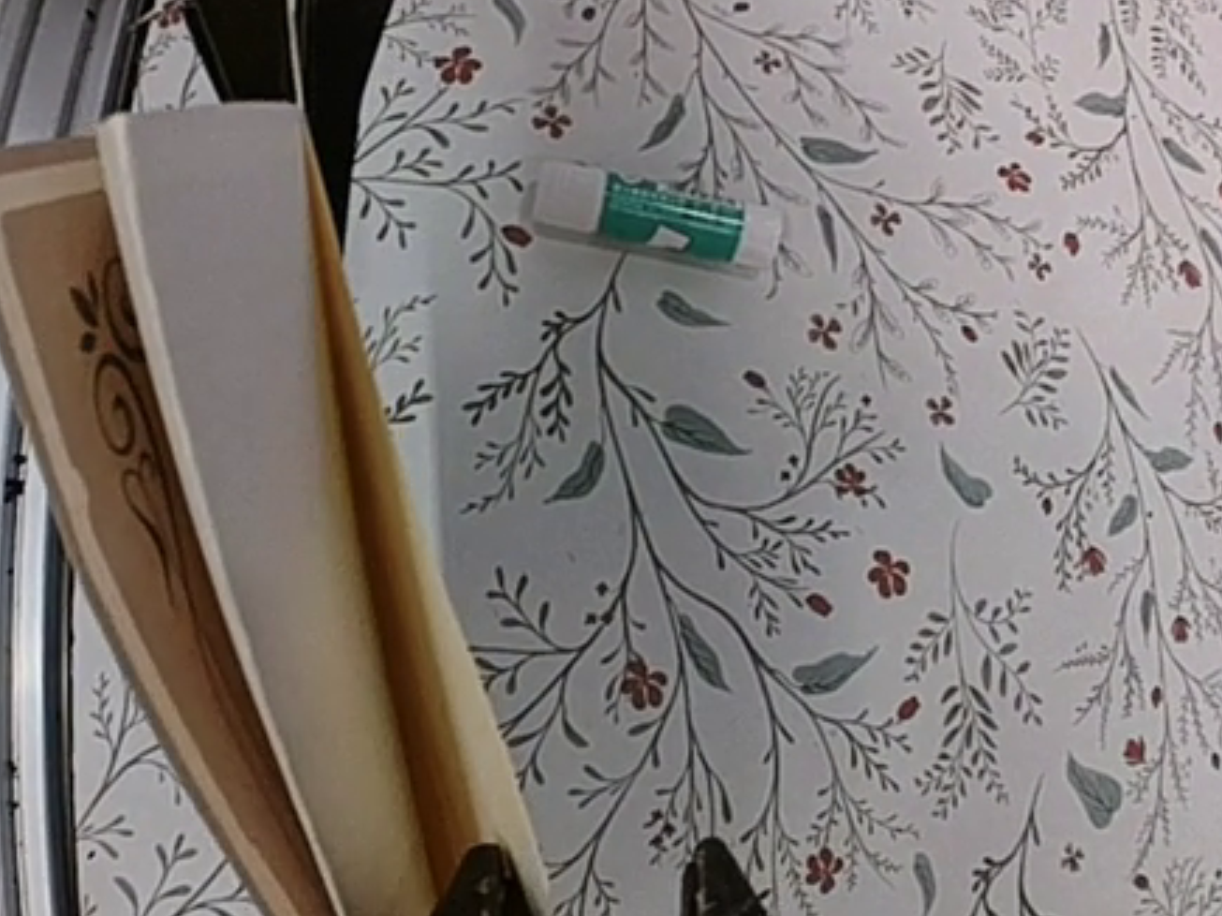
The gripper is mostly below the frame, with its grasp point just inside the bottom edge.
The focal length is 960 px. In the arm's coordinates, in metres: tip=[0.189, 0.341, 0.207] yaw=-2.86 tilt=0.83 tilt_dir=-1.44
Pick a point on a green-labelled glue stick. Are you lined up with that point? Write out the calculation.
Green-labelled glue stick: at (608, 209)
Going straight down, the gripper lands at: (493, 795)
Gap right in the image ~ 0.037 m
Gap up in the image ~ 0.194 m
Image right, in the arm's axes = (cos(yaw), sin(yaw)) = (cos(-2.86), sin(-2.86)) = (-0.961, -0.278)
Image up, in the arm's axes = (-sin(yaw), cos(yaw)) = (0.278, -0.961)
Move = gap right * image right + gap up * image up = 0.037 * (-0.961, -0.278) + 0.194 * (0.278, -0.961) = (0.018, -0.197) m
Target = tip + move = (0.189, 0.341) + (0.018, -0.197) = (0.207, 0.144) m
Length of the move = sqrt(0.018**2 + (-0.197)**2) = 0.198 m
Lined up (within 0.02 m)? 0.198 >= 0.02, so no
